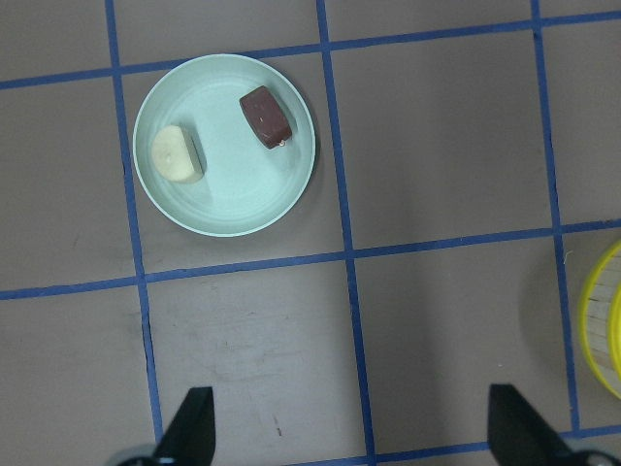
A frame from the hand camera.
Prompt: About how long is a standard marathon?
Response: A standard marathon is about 42 kilometres long.

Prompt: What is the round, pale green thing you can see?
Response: A plate

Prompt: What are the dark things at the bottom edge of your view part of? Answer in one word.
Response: Gripper

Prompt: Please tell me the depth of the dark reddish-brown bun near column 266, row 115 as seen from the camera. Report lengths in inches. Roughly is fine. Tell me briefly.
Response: Estimated at 19 in.

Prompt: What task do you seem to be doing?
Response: I seem to be moving small food-like items onto or off a plate.

